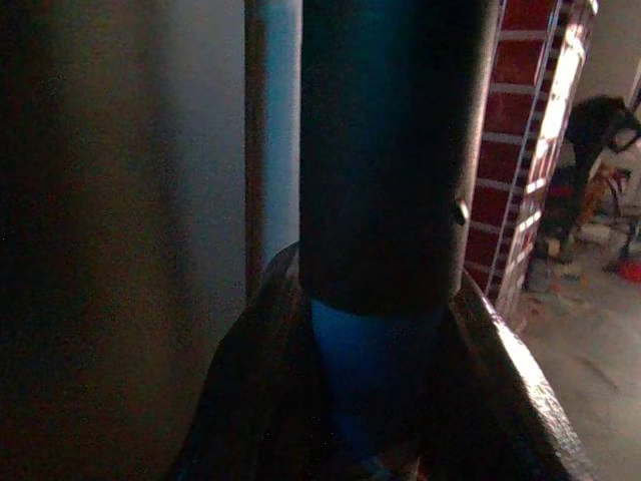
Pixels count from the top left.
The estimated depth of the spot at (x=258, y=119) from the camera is 23 inches.
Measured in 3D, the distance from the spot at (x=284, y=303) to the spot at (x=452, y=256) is 1 inch.
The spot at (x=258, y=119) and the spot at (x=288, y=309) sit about 22 inches from each other.
